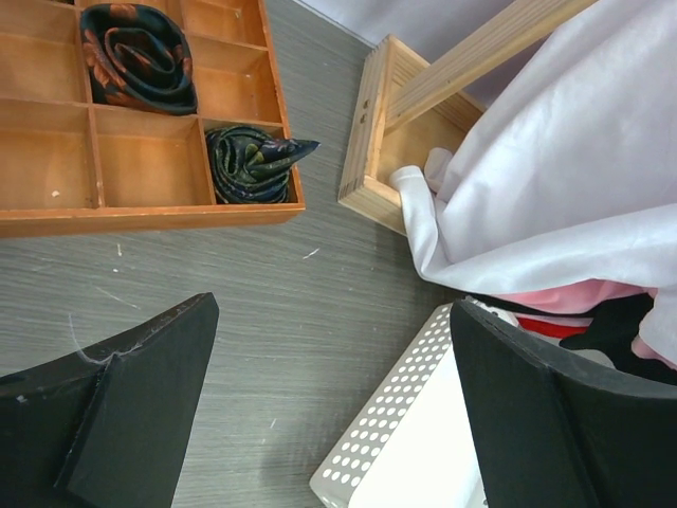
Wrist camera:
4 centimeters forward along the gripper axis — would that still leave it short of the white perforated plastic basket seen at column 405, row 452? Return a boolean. false
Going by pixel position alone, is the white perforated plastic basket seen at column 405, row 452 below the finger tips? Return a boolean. true
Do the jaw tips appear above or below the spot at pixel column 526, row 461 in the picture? above
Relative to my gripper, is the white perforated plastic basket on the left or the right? right
